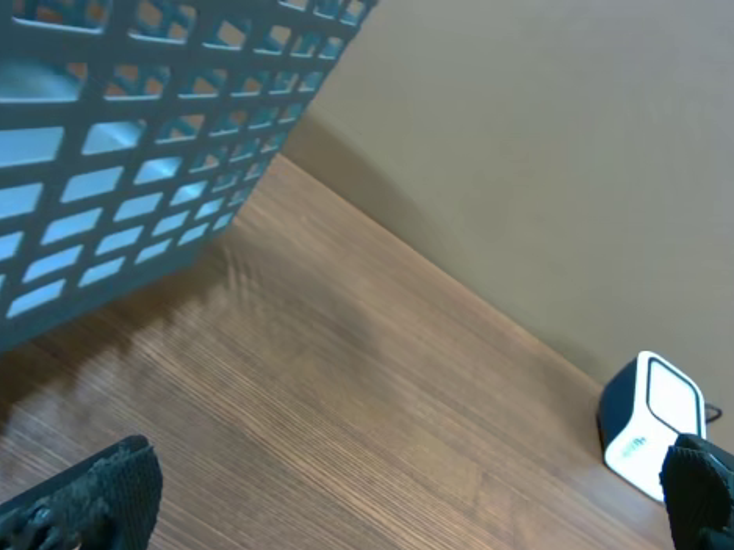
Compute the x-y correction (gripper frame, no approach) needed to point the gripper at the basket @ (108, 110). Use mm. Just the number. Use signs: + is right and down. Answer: (-103, -50)
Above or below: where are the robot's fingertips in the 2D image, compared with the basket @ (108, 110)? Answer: below
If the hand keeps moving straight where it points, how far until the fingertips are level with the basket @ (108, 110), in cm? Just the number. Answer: 10.6
